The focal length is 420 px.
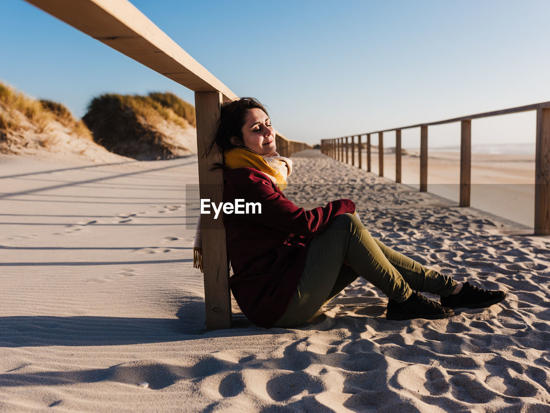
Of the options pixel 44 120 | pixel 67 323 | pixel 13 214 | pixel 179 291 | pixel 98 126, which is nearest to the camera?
pixel 67 323

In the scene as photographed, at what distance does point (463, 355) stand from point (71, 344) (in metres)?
1.71

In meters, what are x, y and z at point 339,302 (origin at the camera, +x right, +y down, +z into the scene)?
(0.40, 0.59, 2.59)

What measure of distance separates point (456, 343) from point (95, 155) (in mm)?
12317

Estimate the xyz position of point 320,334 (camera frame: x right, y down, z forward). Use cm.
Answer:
(22, 62, 203)

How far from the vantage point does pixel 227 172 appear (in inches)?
77.3

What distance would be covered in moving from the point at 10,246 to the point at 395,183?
7627 mm

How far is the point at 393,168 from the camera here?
15081 mm

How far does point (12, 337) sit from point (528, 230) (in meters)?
4.64

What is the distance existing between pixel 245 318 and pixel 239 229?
1.89 feet

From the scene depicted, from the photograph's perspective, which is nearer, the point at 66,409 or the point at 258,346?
the point at 66,409

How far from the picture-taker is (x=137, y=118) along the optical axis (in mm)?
20622

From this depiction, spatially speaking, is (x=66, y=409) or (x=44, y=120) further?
(x=44, y=120)

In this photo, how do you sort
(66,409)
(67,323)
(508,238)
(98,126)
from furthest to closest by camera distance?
(98,126) > (508,238) > (67,323) > (66,409)

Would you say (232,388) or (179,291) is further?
(179,291)

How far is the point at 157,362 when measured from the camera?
64.6 inches

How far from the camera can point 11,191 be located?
665cm

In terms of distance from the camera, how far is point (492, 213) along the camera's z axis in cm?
555

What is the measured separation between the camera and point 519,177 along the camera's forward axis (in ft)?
36.7

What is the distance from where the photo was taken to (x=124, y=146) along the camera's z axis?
20.2m

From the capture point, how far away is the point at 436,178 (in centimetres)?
1096

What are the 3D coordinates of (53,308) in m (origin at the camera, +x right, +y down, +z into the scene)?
(-1.26, 0.58, 2.42)

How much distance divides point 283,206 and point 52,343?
1.21 metres
